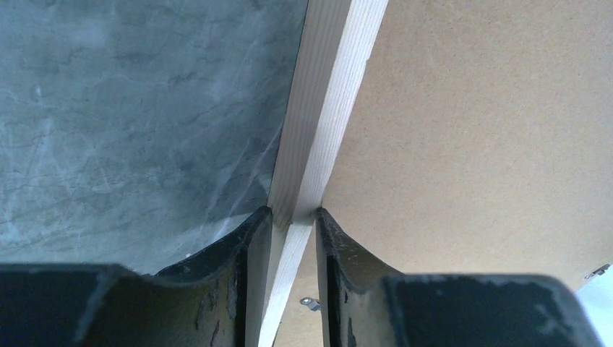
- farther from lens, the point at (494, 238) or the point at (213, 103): The point at (494, 238).
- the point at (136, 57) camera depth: 8 cm.
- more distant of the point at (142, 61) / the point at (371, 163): The point at (371, 163).
